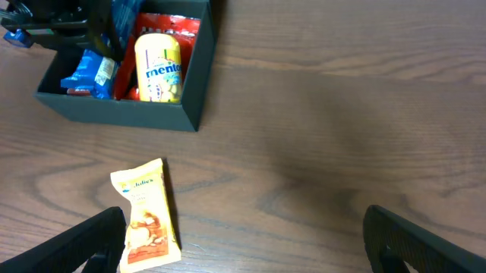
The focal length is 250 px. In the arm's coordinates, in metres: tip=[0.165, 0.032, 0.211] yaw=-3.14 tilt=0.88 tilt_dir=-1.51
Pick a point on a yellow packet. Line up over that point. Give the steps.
Yellow packet: at (153, 250)
Going straight down, the gripper lands at: (253, 244)
Offset right in the picture ~ -0.116 m
Offset up in the picture ~ -0.008 m
Picture right, in the arm's axes = (cos(yaw), sin(yaw)) = (cos(-3.14), sin(-3.14)) = (-1.000, -0.002)
Picture up, in the arm's axes = (-sin(yaw), cos(yaw)) = (0.002, -1.000)
Move = offset right * picture right + offset up * picture up = -0.116 * (-1.000, -0.002) + (-0.008) * (0.002, -1.000) = (0.116, 0.008) m
New position = tip + move = (0.165, 0.032) + (0.116, 0.008) = (0.281, 0.040) m
Length of the move = sqrt(0.116**2 + 0.008**2) = 0.116 m
Lined up to begin with (within 0.02 m)? 0.116 >= 0.02, so no
